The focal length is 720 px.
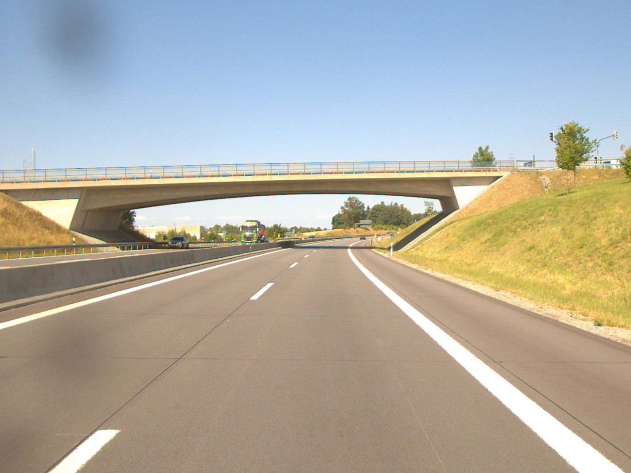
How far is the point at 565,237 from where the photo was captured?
33.5 m

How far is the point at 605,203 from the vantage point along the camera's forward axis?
3589cm

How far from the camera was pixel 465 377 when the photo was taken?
7861 mm

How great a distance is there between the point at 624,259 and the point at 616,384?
18.3 metres

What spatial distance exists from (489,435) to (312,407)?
1616 mm

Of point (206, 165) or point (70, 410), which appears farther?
point (206, 165)

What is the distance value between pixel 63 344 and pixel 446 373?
5311 mm

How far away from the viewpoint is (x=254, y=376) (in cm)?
775

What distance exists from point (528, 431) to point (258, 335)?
228 inches

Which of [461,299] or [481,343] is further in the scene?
[461,299]

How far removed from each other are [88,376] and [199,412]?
2.06 metres

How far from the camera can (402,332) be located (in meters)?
11.6

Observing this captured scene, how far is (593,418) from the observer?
6.03m

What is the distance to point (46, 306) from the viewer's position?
15.0 m

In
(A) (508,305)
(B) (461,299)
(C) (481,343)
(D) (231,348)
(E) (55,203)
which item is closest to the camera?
(D) (231,348)

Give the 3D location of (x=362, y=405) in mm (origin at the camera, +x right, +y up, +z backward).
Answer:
(430, -1466, -6493)

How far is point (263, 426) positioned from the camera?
18.8ft

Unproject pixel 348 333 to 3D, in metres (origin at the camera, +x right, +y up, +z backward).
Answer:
(0.52, -1.46, -11.30)

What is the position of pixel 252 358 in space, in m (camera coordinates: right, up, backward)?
(-0.79, -1.46, -9.03)

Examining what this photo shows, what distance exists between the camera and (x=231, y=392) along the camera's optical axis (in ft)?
23.1

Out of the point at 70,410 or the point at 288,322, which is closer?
the point at 70,410

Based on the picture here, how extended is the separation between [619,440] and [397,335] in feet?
18.4

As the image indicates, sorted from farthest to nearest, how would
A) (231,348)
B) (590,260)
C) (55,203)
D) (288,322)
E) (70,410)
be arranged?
(55,203) > (590,260) > (288,322) > (231,348) > (70,410)
